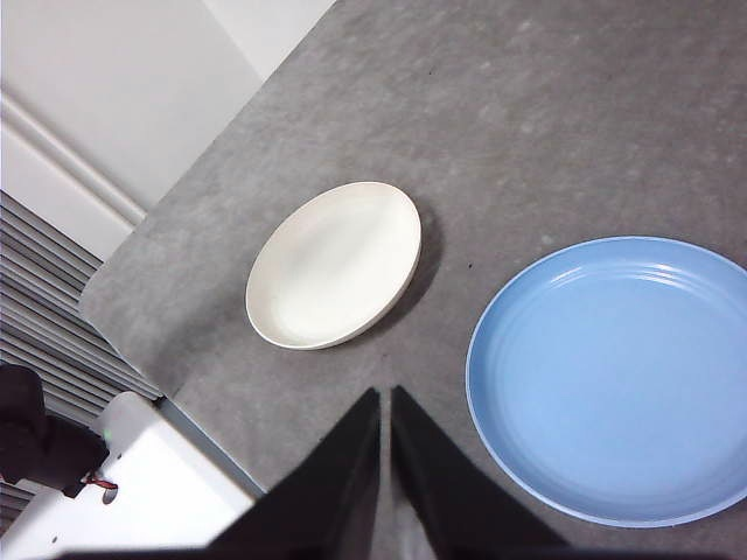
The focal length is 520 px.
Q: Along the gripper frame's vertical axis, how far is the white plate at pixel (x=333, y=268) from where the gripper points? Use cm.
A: 11.5 centimetres down
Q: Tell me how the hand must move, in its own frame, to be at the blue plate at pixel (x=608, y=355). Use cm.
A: 15.4 centimetres to the right, 10.8 centimetres down, 21.4 centimetres forward
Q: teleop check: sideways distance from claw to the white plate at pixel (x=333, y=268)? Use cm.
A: 5.1 centimetres to the left
